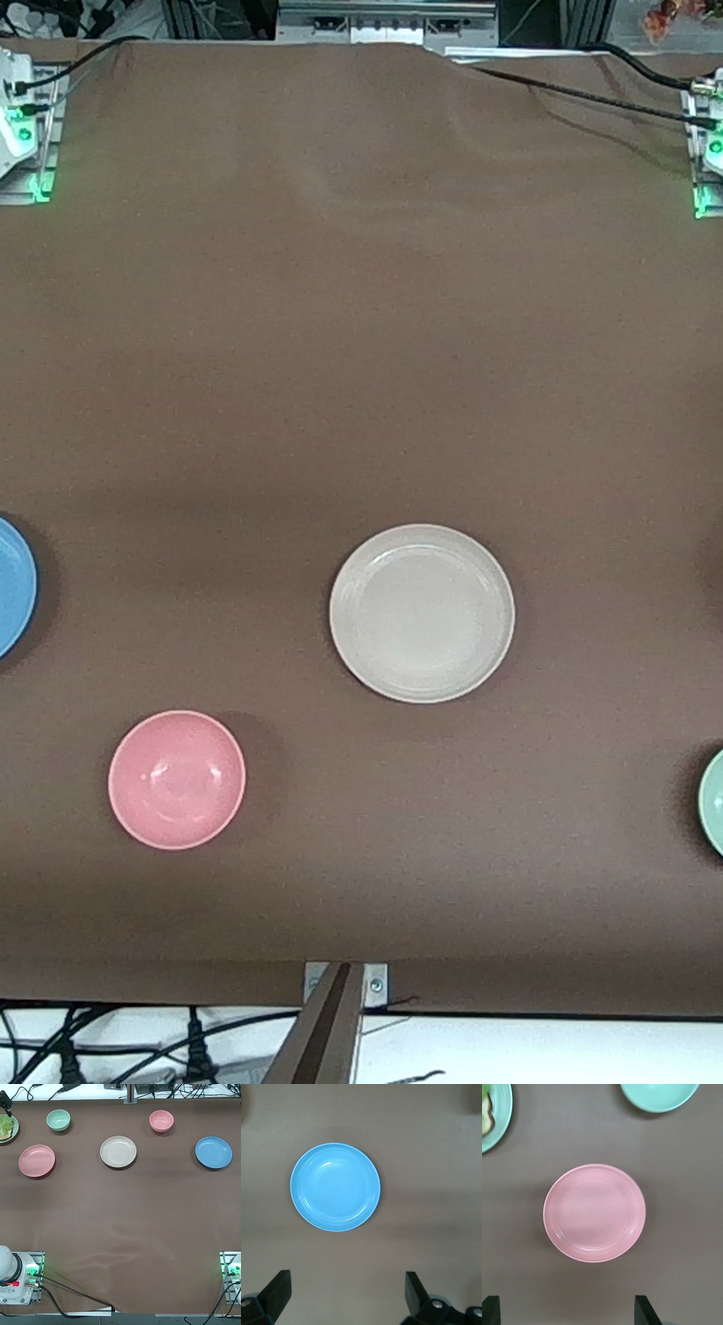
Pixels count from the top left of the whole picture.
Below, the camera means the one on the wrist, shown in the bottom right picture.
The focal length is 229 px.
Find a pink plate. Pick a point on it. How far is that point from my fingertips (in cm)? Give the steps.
Where the fingertips would meet: pixel (568, 1300), depth ~ 16.4 cm
Pink plate: pixel (594, 1212), depth ~ 45.6 cm
Forward = object depth - fingertip depth = 45.6 - 16.4 = 29.2 cm
Right of the fingertips ~ 3.5 cm
Down from the fingertips ~ -6.6 cm
Total distance = sqrt(forward**2 + right**2 + down**2) = sqrt(29.2**2 + 3.5**2 + (-6.6)**2) = 30.1 cm
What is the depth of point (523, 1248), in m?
0.481
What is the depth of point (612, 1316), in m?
0.530
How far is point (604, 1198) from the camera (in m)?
0.448
